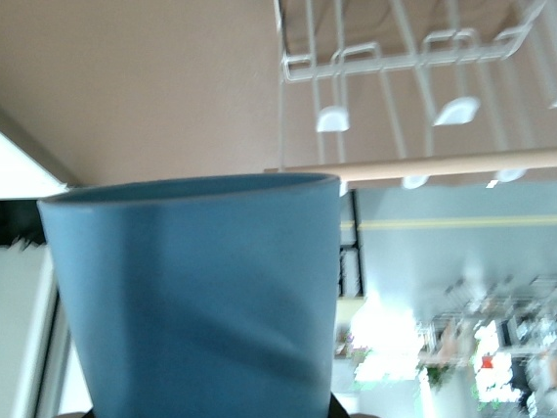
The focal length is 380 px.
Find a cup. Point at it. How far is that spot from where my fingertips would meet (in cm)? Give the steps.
Where the fingertips would meet: pixel (226, 382), depth ≈ 16.4 cm
Cup: pixel (199, 324), depth ≈ 8.0 cm
Ahead = object depth − fingertip depth = 8.0 − 16.4 = -8.4 cm
Right of the fingertips ≈ 0.0 cm
Down from the fingertips ≈ -4.4 cm
Distance = √(ahead² + right² + down²) = √((-8.4)² + 0.0² + (-4.4)²) = 9.5 cm
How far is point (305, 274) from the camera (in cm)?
8.6
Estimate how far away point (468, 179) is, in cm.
61.0
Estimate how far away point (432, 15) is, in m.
0.344
